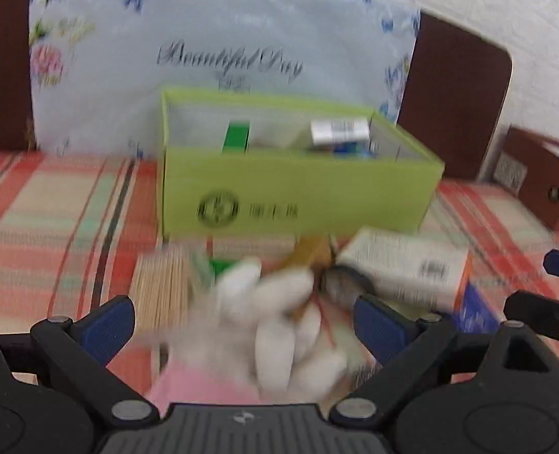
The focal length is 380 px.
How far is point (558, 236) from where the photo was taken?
1.652ft

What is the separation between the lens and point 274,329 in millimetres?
237

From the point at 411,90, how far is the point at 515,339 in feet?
1.569

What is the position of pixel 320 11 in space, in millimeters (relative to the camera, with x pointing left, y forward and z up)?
(-53, 400, 254)

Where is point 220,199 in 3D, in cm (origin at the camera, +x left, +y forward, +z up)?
(4.9, 31.6, 2.3)

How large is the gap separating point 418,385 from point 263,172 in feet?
0.831

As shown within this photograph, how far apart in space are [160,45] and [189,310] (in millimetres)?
303

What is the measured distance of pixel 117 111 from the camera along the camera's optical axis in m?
0.410

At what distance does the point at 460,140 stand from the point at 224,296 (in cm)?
49.3

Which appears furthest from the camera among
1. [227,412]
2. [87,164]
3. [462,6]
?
[462,6]

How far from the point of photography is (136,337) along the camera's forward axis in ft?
0.752

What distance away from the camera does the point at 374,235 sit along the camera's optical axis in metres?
0.358

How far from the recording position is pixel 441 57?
1.548 ft

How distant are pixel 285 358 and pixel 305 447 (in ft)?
0.605

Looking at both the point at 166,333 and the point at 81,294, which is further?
the point at 81,294

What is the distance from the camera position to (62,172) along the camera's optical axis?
14.80 inches

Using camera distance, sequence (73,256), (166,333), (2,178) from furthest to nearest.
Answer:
(2,178), (73,256), (166,333)

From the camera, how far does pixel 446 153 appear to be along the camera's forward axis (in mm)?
566

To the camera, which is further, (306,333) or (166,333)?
(306,333)

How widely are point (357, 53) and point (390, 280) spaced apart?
0.298m

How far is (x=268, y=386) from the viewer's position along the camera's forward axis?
8.94 inches

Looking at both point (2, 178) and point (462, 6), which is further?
point (462, 6)

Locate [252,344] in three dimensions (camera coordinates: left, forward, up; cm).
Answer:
(1.7, 23.9, -7.6)
